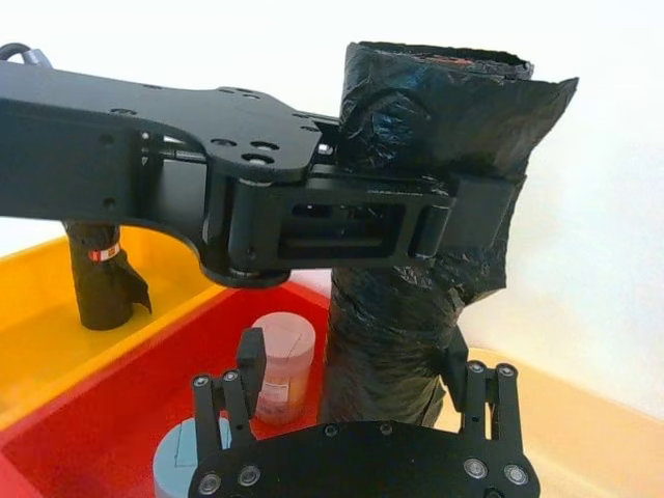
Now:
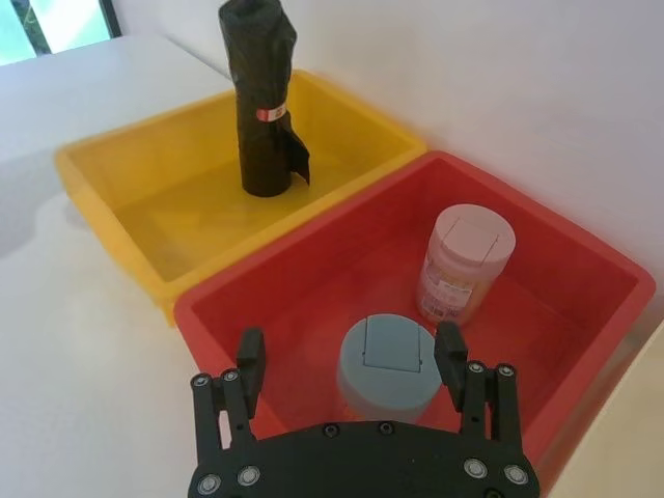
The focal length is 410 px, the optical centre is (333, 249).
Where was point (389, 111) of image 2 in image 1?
hidden
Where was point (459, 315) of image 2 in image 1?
[285, 410]
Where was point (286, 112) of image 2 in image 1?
[121, 250]
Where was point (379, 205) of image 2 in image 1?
[208, 323]
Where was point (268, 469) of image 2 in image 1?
on the gripper
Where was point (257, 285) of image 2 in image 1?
[84, 415]
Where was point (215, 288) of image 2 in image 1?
[33, 425]
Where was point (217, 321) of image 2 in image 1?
[36, 460]
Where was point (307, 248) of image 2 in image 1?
[137, 371]
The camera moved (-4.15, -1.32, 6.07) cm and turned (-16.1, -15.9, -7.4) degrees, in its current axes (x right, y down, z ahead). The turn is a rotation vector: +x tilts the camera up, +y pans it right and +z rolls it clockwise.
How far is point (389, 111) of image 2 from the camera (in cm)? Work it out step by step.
In image 1: hidden, so can't triangulate
Depth ≈ 37.9 cm
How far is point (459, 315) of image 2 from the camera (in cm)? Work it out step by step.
In image 1: (285, 410)
Lens distortion: small
Corrected for the turn = (285, 410) rotated by (16.1, 15.9, 7.4) degrees = (387, 287)
Disparity in x = 387 − 459 = -72 px
Pixels from centre = 387 − 333 = 54 px
Depth = (focal length × move right − pixels from centre × move ahead) ÷ disparity = (410 × (-4.15) − 54 × 6.07) ÷ (-72) = (-1701.5 − 327.78) ÷ (-72) = -2029.28 ÷ (-72) = 28.2 cm
